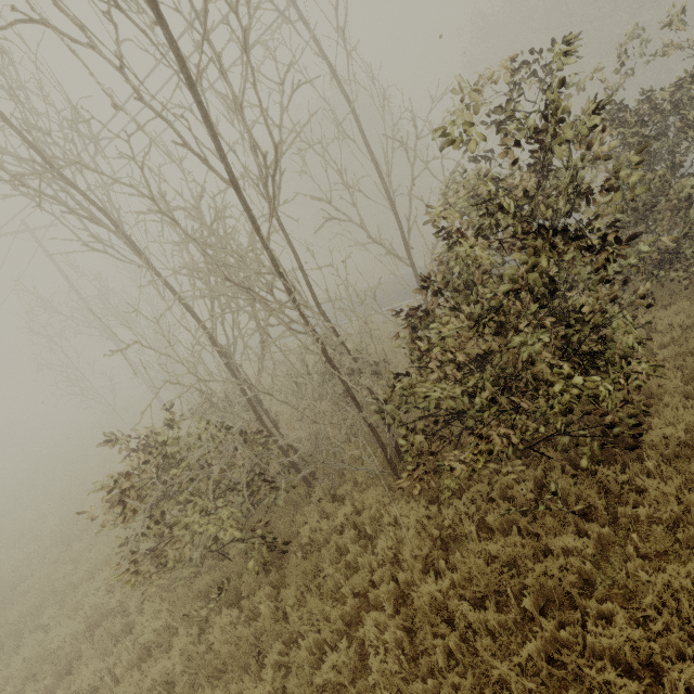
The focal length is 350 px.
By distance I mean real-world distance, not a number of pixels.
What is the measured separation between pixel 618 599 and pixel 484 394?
9.14ft

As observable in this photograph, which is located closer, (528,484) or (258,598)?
(528,484)

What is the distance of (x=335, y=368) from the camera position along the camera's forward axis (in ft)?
18.2

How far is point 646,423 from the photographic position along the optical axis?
5.77m

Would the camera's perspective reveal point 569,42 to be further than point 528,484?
No

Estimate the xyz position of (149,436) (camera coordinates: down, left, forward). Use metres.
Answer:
(1.64, 3.62, 6.35)

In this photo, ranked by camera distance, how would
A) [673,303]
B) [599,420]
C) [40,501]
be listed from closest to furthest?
[599,420] → [673,303] → [40,501]

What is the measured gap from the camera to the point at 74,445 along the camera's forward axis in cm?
2388

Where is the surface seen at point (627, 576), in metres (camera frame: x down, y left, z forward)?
(2.82, -3.44, 4.26)

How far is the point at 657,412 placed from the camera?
5.83 meters

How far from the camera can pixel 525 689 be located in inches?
148

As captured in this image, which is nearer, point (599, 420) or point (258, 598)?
point (599, 420)

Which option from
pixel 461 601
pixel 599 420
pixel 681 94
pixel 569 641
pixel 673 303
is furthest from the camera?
pixel 673 303

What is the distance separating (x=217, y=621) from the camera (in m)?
5.70

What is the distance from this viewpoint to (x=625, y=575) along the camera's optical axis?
13.7 feet

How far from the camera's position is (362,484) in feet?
24.4

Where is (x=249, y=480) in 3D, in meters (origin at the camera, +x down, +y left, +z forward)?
(2.46, 1.78, 6.36)

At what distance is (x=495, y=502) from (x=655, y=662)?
2587 millimetres

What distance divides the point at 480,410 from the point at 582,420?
3.15 metres

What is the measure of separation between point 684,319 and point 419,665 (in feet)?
25.9

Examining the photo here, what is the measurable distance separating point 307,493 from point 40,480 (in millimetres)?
21116

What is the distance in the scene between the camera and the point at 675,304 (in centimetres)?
803
